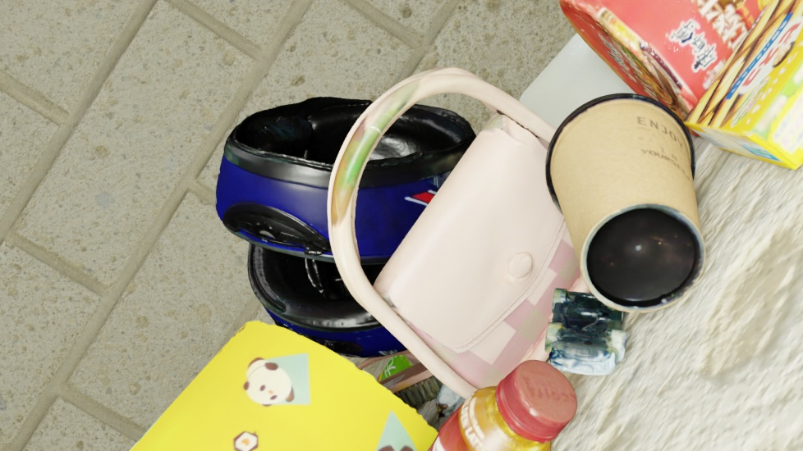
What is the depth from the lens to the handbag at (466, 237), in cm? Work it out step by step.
Edge pixels: (456, 68), (458, 393)
True span across the line of sight ≈ 21.2 cm
Span in pixels = √((458 - 456)² + (393 - 68)²) = 325 px
Focal length ≈ 750 px
Depth = focal length · true span / span in pixels = 750 · 21.2 / 325 = 48.9 cm
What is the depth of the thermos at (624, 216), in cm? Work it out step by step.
Edge pixels: (627, 93), (627, 312)
True span across the line of sight ≈ 12.3 cm
Span in pixels = 312 - 93 = 219 px
Depth = focal length · true span / span in pixels = 750 · 12.3 / 219 = 42.1 cm
